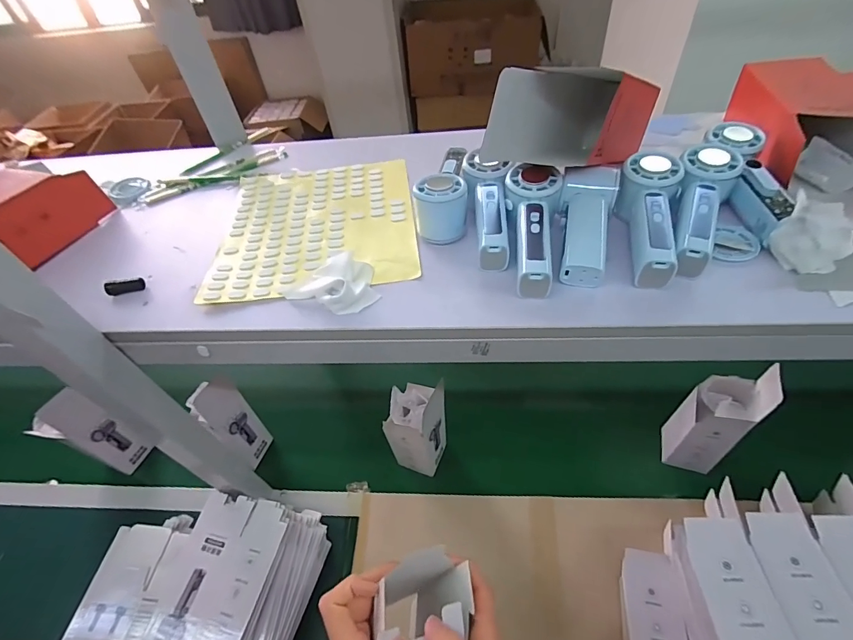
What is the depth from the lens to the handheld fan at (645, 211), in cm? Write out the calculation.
Opposite edges: (651, 150), (641, 287)
Physical size across the view ≈ 14.2 cm
Size in pixels = √((651 - 641)² + (287 - 150)²) = 137 px
Focal length ≈ 410 px
Distance from the camera = focal length · physical size / size in pixels = 410 · 14.2 / 137 = 42.5 cm
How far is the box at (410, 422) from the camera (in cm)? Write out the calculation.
Opposite edges: (414, 383), (418, 472)
Physical size across the view ≈ 15.4 cm
Size in pixels = √((418 - 414)² + (472 - 383)²) = 89 px
Distance from the camera = focal length · physical size / size in pixels = 410 · 15.4 / 89 = 70.9 cm
